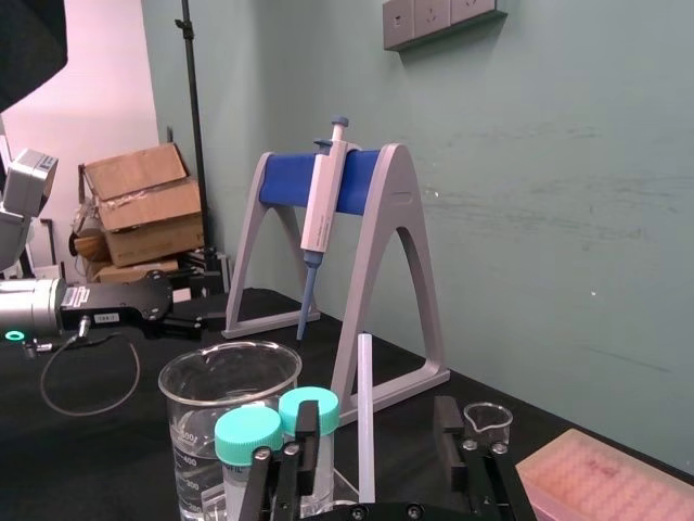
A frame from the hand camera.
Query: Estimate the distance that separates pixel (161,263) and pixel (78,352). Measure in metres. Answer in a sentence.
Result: The distance is about 1.255 m.
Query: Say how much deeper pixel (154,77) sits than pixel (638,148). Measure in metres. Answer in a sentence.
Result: Pixel (154,77) is 1.742 m farther back.
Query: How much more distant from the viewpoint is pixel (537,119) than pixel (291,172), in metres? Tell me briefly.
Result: By about 0.098 m.
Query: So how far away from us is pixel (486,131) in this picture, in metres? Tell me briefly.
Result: About 0.741 m.
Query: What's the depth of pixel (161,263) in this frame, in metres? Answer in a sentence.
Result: The camera is 1.784 m from pixel (161,263).
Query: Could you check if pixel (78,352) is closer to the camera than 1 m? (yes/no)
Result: Yes
